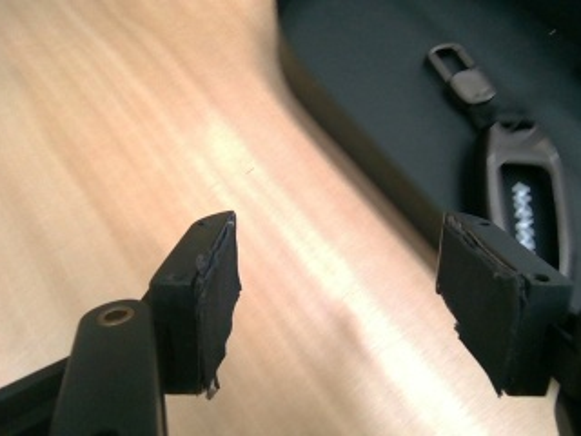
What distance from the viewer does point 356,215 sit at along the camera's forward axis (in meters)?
0.184

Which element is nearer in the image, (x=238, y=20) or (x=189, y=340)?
(x=189, y=340)

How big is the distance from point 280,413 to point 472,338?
0.095 m

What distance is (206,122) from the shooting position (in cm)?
20.1

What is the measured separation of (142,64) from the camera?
0.701ft

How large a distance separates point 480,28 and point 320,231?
6.31 inches

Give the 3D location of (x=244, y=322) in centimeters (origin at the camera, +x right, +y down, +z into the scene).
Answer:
(-1.9, 4.4, 16.6)

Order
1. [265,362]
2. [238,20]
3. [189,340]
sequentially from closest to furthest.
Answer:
1. [189,340]
2. [265,362]
3. [238,20]

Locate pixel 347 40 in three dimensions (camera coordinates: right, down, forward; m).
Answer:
(0.033, -0.100, 0.222)

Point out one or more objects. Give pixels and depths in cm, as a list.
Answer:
- clip (458, 73): 20.6 cm
- dark key fob (527, 195): 17.1 cm

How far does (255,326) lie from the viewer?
0.542 feet

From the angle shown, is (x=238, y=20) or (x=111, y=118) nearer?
(x=111, y=118)

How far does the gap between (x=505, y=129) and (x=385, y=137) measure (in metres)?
0.055

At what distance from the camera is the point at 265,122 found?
0.201 meters

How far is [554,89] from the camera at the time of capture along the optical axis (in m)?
0.211

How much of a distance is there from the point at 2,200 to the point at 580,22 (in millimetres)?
308

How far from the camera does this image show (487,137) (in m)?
0.178

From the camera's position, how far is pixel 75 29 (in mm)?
222
